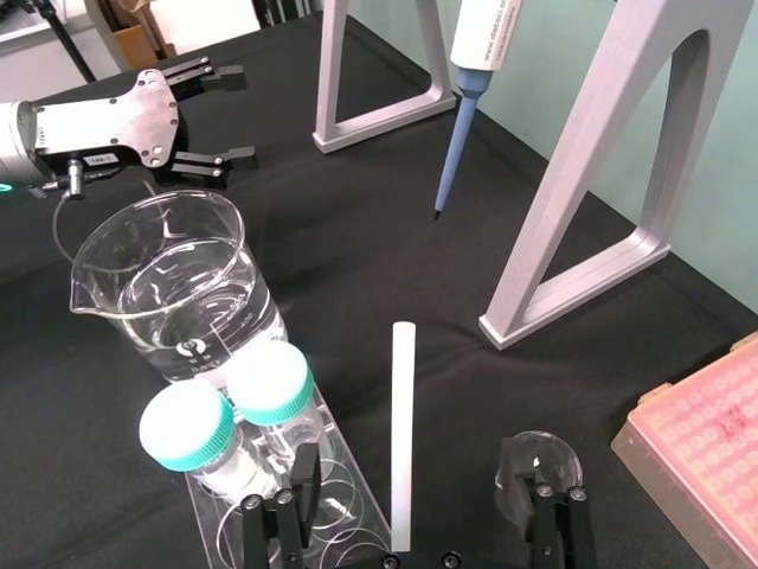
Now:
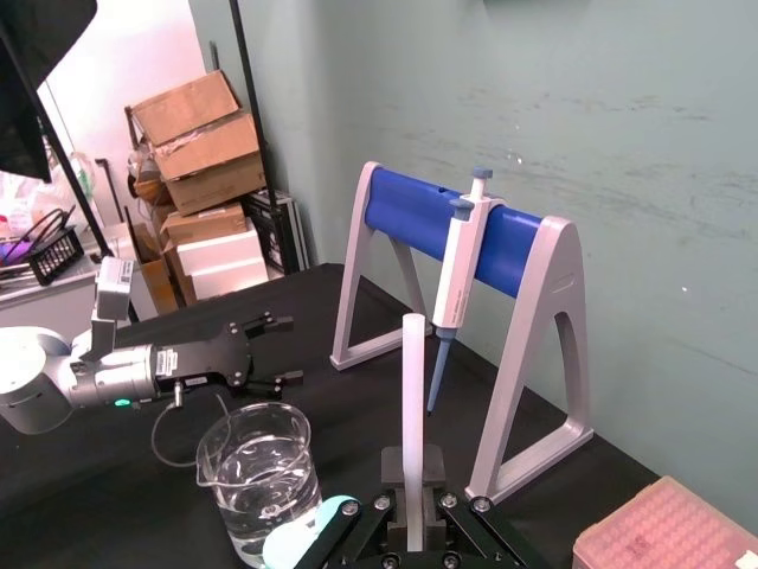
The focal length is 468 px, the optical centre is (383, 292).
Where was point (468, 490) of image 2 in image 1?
[484, 320]
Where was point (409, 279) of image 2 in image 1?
[426, 16]
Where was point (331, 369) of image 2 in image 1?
[314, 151]
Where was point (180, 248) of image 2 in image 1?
[154, 4]
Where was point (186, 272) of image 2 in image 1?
[166, 37]
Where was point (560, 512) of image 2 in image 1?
[607, 354]
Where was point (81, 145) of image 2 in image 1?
out of view
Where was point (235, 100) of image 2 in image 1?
out of view
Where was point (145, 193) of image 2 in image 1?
out of view
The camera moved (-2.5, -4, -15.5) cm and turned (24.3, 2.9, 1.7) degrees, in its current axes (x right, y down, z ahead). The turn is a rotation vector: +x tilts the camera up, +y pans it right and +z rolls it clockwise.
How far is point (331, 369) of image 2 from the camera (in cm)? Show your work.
In image 1: (314, 151)
Lens distortion: small
Corrected for the turn = (314, 151) rotated by (-24.3, -2.9, -1.7) degrees = (291, 356)
Disparity in x = 291 - 331 = -40 px
Pixels from centre = 291 - 383 = -92 px
Depth = (focal length · move right - pixels from centre · move ahead) / disparity = (468 · (-2.5) - (-92) · (-15.5)) / (-40) = (-1170 - 1426) / (-40) = -2596 / (-40) = 64.9 cm
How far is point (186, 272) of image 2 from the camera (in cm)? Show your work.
In image 1: (166, 37)
Lens distortion: small
Corrected for the turn = (166, 37) rotated by (-24.3, -2.9, -1.7) degrees = (160, 260)
Disparity in x = 160 - 186 = -26 px
Pixels from centre = 160 - 383 = -223 px
Depth = (focal length · move right - pixels from centre · move ahead) / disparity = (468 · (-2.5) - (-223) · (-15.5)) / (-26) = (-1170 - 3456.5) / (-26) = -4626.5 / (-26) = 177.9 cm
